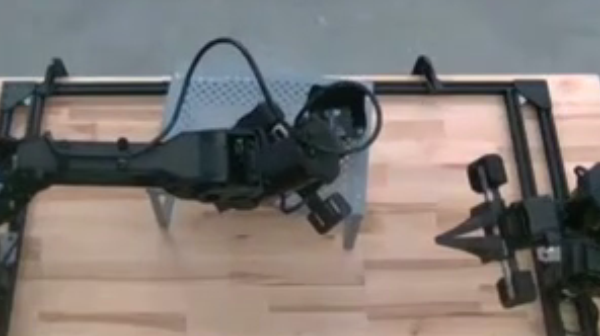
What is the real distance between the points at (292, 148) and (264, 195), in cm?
9.0
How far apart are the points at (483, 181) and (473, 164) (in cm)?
2.5
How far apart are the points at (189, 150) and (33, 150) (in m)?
0.163
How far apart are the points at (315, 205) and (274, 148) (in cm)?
15.5
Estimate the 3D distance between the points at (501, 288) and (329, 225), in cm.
23.5
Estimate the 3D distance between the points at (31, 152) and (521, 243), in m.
0.577
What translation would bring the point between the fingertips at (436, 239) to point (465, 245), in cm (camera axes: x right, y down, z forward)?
3.3, 0.7, -0.8
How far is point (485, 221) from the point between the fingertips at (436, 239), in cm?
6.2
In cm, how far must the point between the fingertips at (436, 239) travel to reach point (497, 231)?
7.9
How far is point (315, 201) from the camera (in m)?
0.812
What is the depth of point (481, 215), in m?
0.795
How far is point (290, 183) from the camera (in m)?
0.696
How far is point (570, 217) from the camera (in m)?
0.796
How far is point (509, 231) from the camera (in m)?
0.808
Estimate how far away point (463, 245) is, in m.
0.792
